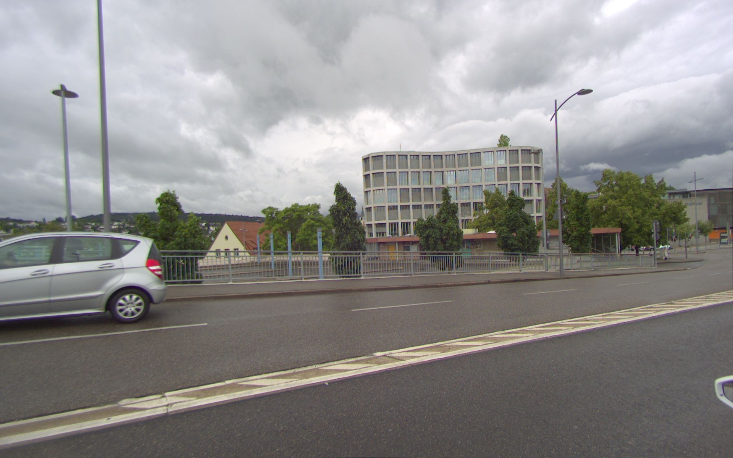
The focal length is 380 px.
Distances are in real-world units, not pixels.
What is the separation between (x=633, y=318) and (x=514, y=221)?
14729 mm

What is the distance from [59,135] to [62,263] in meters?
7.18

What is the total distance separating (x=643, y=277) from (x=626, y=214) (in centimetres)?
3432

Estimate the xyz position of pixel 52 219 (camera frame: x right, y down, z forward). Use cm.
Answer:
(-4349, -166, 5169)

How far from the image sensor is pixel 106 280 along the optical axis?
6512mm

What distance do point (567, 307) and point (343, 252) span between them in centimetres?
897

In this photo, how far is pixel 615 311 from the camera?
7.57m

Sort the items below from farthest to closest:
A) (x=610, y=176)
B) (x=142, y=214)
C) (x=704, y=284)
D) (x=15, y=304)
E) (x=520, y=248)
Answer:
1. (x=610, y=176)
2. (x=520, y=248)
3. (x=704, y=284)
4. (x=142, y=214)
5. (x=15, y=304)

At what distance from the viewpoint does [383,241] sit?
52.4 meters

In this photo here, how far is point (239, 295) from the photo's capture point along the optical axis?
998 cm

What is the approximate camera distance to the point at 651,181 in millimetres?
52285

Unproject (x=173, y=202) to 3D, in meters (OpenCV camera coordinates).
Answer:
(-6.50, -0.94, 12.46)

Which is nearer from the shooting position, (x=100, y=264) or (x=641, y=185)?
(x=100, y=264)

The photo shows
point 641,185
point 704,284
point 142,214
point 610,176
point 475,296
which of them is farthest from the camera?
point 641,185

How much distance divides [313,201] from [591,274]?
45.9 meters

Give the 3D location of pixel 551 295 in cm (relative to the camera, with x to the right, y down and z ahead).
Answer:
(501, 167, 1032)

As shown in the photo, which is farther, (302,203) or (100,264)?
(302,203)

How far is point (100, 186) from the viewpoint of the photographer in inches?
352

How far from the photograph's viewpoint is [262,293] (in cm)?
1027

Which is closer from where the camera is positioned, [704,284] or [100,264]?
[100,264]

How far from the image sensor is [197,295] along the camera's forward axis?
23.8 ft

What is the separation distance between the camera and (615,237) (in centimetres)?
4508

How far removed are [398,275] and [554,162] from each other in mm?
10505
